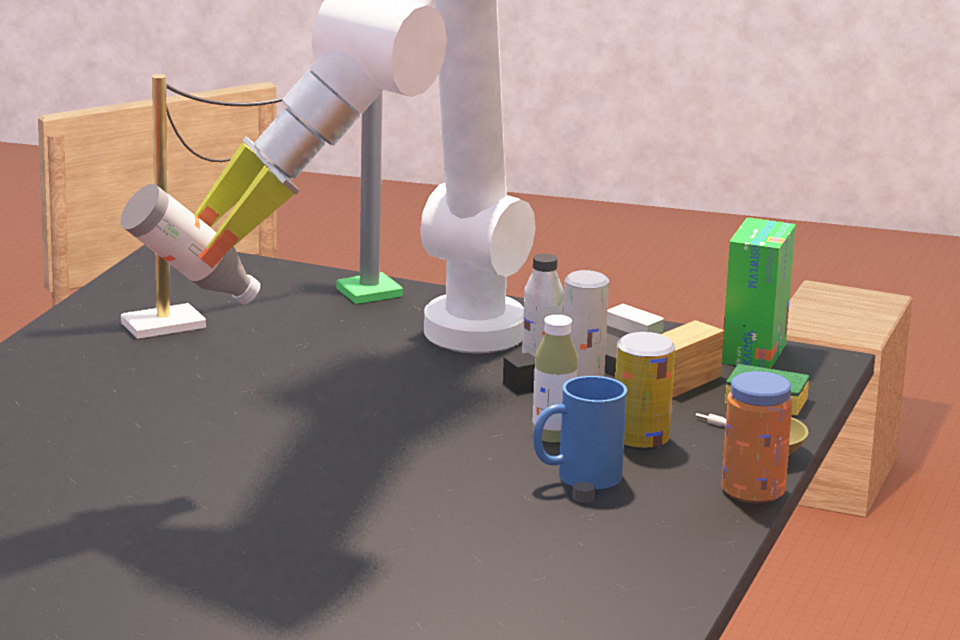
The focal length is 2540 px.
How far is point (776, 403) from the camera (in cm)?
274.3
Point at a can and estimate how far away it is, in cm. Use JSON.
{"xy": [587, 319], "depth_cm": 303.5}
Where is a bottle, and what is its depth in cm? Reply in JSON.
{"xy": [553, 372], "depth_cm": 288.9}
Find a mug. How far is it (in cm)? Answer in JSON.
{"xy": [588, 431], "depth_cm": 278.3}
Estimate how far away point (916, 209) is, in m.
6.166
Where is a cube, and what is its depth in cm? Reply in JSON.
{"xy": [519, 372], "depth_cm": 304.0}
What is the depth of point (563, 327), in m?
2.879
